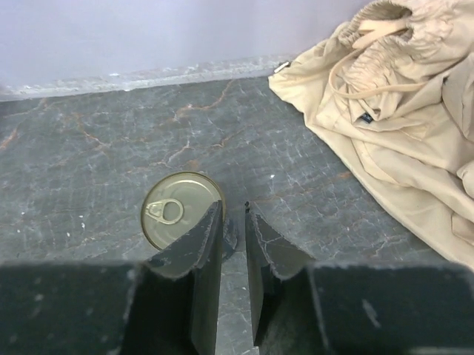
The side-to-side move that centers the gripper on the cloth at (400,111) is 19.3 cm right.
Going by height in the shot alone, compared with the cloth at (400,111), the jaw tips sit lower.
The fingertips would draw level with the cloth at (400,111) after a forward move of 18.9 cm.
